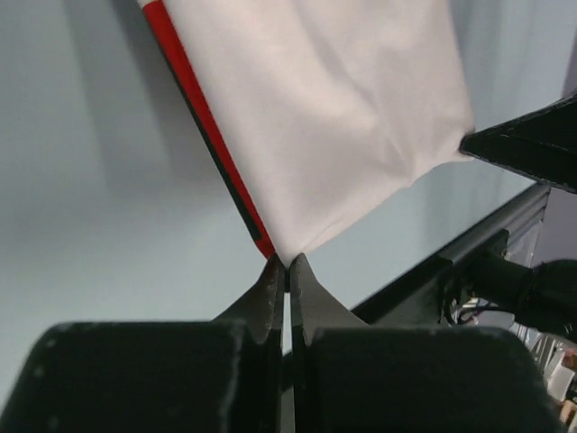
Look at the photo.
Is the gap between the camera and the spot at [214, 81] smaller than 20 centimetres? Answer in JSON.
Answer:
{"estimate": true}
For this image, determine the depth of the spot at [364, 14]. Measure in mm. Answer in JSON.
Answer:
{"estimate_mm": 203}
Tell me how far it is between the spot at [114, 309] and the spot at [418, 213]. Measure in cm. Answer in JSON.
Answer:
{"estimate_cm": 28.9}
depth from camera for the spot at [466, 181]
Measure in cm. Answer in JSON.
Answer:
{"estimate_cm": 41.4}
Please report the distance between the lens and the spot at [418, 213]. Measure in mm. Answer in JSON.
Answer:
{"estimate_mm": 358}
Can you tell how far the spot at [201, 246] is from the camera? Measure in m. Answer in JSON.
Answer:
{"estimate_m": 0.199}
